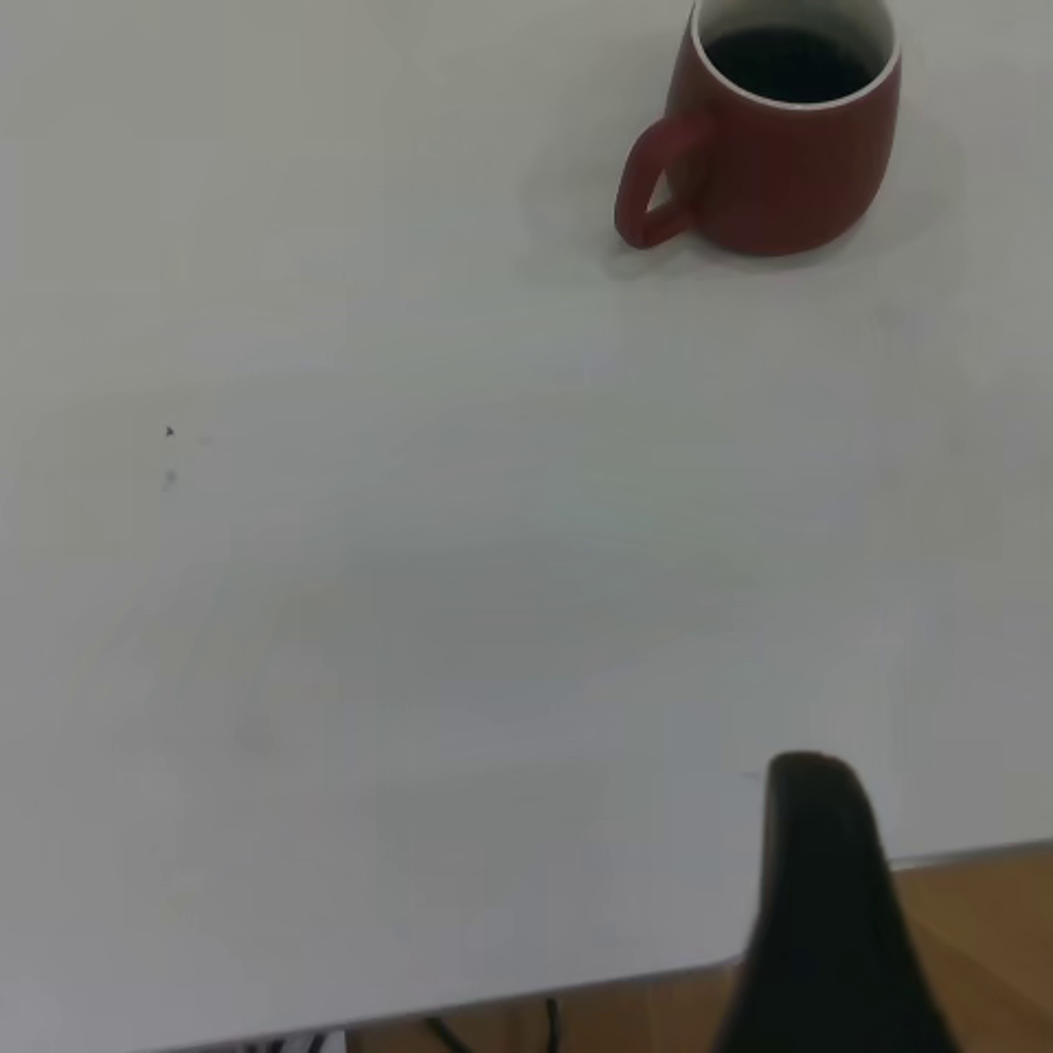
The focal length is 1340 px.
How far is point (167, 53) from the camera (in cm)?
62.9
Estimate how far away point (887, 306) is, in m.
0.57
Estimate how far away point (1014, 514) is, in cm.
52.7
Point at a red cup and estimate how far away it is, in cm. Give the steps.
Position in the image: (793, 130)
Endpoints: (648, 128), (893, 128)
Apparent size = 893 - 648 = 245 px
Actual size ~ 9.9 cm
Distance from the camera = focal length * actual size / apparent size = 1340 * 9.9 / 245 = 54.1 cm
